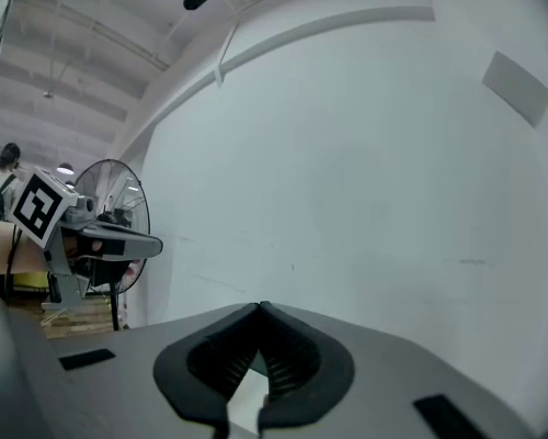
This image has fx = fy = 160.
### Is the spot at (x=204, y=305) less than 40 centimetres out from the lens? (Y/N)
N

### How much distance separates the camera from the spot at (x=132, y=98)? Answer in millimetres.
2264 millimetres

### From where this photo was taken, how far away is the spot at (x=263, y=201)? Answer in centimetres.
57.8 centimetres

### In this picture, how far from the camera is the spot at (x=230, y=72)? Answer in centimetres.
84.5 centimetres

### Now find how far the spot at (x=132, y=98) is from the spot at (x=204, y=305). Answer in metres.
4.291 metres

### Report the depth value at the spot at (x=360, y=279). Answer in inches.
15.9 inches

